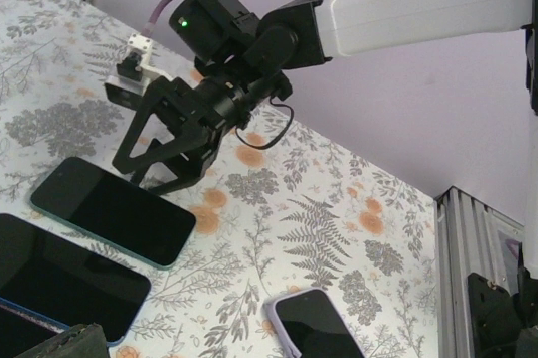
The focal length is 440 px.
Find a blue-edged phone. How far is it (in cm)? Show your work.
Position in the image: (25, 267)
Edge pixels: (29, 313), (63, 239)
Size in pixels = √((63 - 29)² + (313 - 239)²) = 81 px
Actual size ≈ 7.0 cm
Depth = focal length · actual size / size in pixels = 440 · 7.0 / 81 = 38.0 cm
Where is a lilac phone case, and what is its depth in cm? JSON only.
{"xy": [289, 348], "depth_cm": 41.7}
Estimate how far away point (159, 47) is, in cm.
68.3
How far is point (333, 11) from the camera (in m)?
0.39
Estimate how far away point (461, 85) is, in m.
0.70
